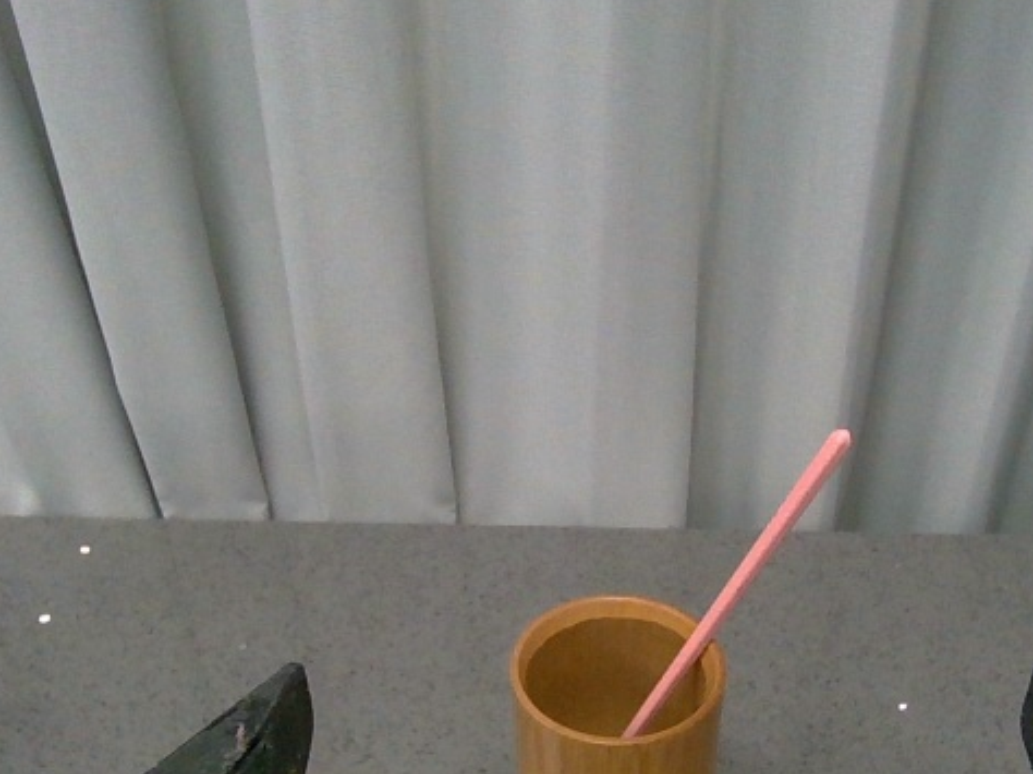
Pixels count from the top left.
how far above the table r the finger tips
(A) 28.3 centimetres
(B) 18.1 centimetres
(A)
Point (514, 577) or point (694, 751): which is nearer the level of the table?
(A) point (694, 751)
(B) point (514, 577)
(B)
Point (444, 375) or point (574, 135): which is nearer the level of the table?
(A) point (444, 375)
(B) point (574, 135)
(A)
